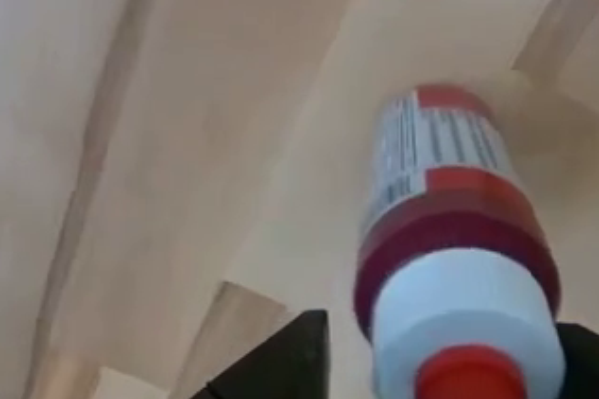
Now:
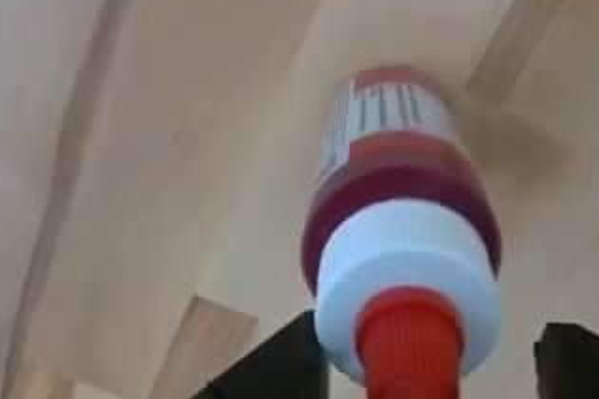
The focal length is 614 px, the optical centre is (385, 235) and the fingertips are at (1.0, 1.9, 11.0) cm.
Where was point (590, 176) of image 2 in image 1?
out of view
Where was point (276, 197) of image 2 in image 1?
[312, 188]
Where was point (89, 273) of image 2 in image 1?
[117, 257]
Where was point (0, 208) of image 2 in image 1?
[28, 191]
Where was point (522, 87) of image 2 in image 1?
[574, 67]
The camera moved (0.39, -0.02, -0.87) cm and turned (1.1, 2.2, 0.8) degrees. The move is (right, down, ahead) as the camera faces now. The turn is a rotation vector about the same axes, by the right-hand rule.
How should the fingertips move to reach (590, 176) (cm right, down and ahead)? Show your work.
Same point in image 1: out of view, so can't triangulate
Estimated depth ≈ 18.2 cm
Right of the camera = (x - centre x) · depth / focal length = (590 - 385) · 18.2 / 614 = 6.1 cm
Down from the camera = (y - centre y) · depth / focal length = (176 - 235) · 18.2 / 614 = -1.7 cm
From the fingertips = (right, down, depth) - fingertips = (6.1, -1.7, 18.2) - (1.0, 1.9, 11.0) = (5.1, -3.6, 7.2) cm
If I closed now, would that point be between the fingertips? no
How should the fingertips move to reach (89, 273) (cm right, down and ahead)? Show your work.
Same point in image 1: (117, 257)
Lens distortion: small
Corrected for the turn = (117, 257) rotated by (-1.1, -2.2, -0.8) degrees = (89, 273)
Shift in x = 89 - 89 = 0 px, too small to triangulate
Estimated depth ≈ 19.4 cm
Right of the camera = (x - centre x) · depth / focal length = (89 - 385) · 19.4 / 614 = -9.4 cm
Down from the camera = (y - centre y) · depth / focal length = (273 - 235) · 19.4 / 614 = 1.2 cm
From the fingertips = (right, down, depth) - fingertips = (-9.4, 1.2, 19.4) - (1.0, 1.9, 11.0) = (-10.4, -0.7, 8.4) cm
If I closed now, would that point be between the fingertips? no
